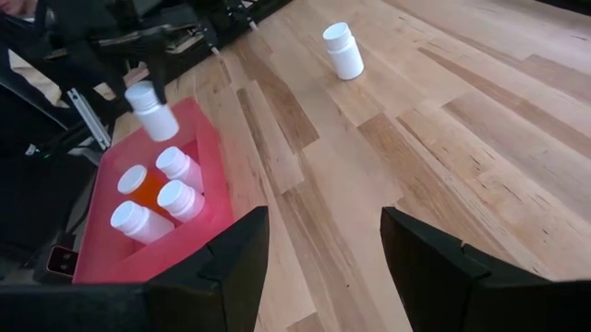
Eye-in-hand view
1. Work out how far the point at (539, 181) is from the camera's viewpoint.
~25.4cm
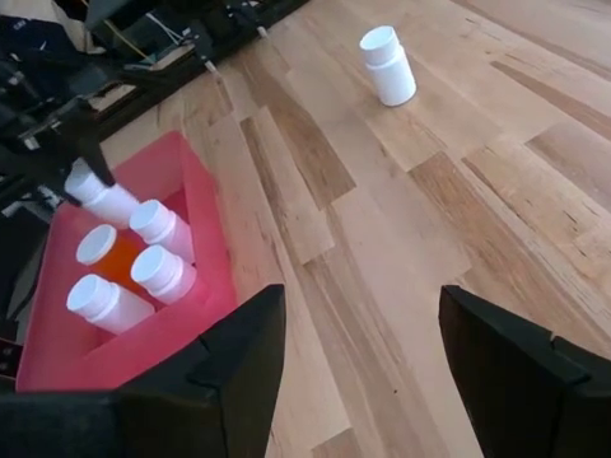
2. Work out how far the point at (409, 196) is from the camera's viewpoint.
~35.9cm
